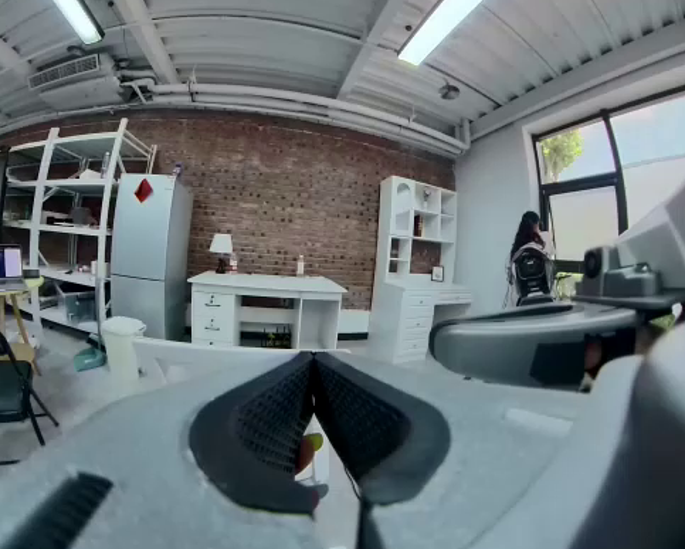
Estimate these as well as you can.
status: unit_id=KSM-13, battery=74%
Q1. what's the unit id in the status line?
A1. KSM-13

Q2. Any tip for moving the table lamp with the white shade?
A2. Hold it by the base, not the shade.

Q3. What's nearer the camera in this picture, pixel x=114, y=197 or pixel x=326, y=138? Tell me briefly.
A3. Pixel x=114, y=197 is closer to the camera.

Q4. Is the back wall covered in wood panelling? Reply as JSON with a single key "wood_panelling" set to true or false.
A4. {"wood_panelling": false}

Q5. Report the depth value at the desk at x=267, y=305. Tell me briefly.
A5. 2.08m or so.

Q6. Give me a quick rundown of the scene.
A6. It's an indoor room with a brick back wall, exposed white ceiling pipes and a large window on the right. White furniture lines the wall, with a tall fridge and metal shelving on the left. Dark gripper fingers fill the near foreground.

